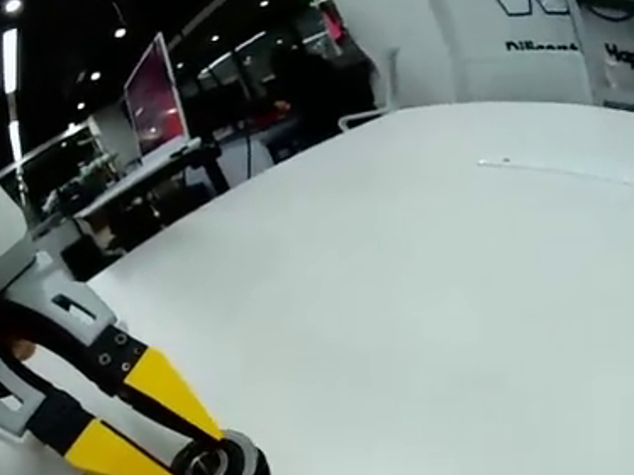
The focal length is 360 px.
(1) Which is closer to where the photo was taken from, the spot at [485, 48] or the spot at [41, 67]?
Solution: Of the spot at [485, 48] and the spot at [41, 67], the one in front from the camera's view is the spot at [485, 48].
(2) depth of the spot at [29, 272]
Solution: The camera is separated from the spot at [29, 272] by 12.6cm.
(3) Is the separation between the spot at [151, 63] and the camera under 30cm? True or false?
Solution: False.
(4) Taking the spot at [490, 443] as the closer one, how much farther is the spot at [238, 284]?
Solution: Measured from the camera, the spot at [238, 284] sits behind the spot at [490, 443] by 18.7cm.
